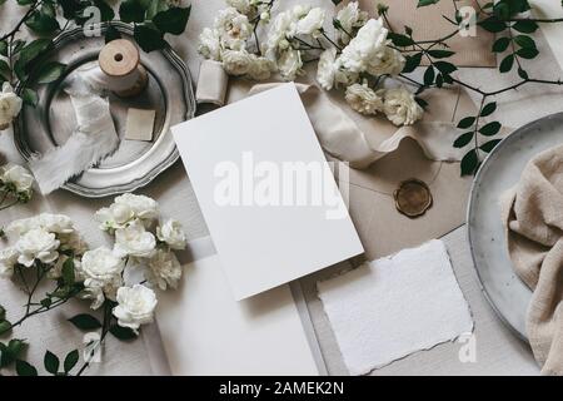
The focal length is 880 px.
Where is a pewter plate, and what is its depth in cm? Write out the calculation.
Location: (129, 152)
Opposite edges: (19, 115), (193, 115)
Size in pixels = 193 - 19 = 174 px
Actual size: about 15.3 cm
Depth = focal length * actual size / size in pixels = 880 * 15.3 / 174 = 77.4 cm
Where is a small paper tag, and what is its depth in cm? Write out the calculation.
Location: (139, 124)
Opposite edges: (134, 139), (144, 110)
Size in pixels = sqrt((144 - 134)^2 + (139 - 110)^2) = 31 px
Actual size: about 2.7 cm
Depth = focal length * actual size / size in pixels = 880 * 2.7 / 31 = 76.6 cm
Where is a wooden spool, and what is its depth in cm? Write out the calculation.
Location: (123, 68)
Opposite edges: (111, 40), (136, 94)
Size in pixels = sqrt((136 - 111)^2 + (94 - 40)^2) = 60 px
Actual size: about 4.9 cm
Depth = focal length * actual size / size in pixels = 880 * 4.9 / 60 = 71.9 cm
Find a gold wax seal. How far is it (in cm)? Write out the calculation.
Location: (413, 198)
Opposite edges: (409, 179), (415, 216)
Size in pixels = sqrt((415 - 409)^2 + (216 - 179)^2) = 37 px
Actual size: about 3.2 cm
Depth = focal length * actual size / size in pixels = 880 * 3.2 / 37 = 76.1 cm
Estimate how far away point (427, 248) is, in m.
0.751
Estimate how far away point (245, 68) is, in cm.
76.5
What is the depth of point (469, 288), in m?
0.748
